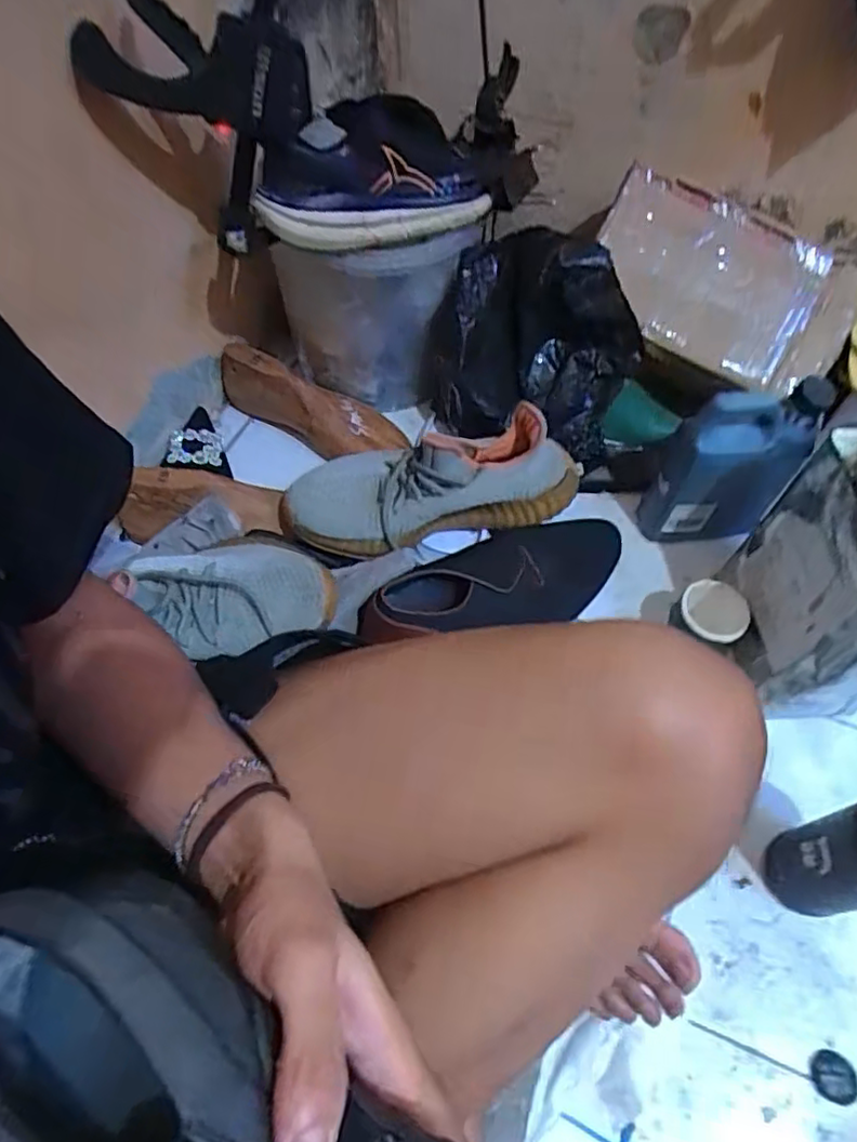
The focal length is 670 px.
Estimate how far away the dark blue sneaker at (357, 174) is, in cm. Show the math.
Edge pixels: (252, 205), (470, 156)
Physical size across the view: about 20.3 cm
Size in the image = sqrt((470 - 252)^2 + (205 - 156)^2) = 223 px
Distance = focal length * physical size / size in the image = 670 * 20.3 / 223 = 61.0 cm
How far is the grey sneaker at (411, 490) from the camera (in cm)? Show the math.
Edge pixels: (289, 536), (566, 452)
Physical size across the view: about 29.1 cm
Size in the image = sqrt((566 - 289)^2 + (536 - 452)^2) = 289 px
Distance = focal length * physical size / size in the image = 670 * 29.1 / 289 = 67.5 cm
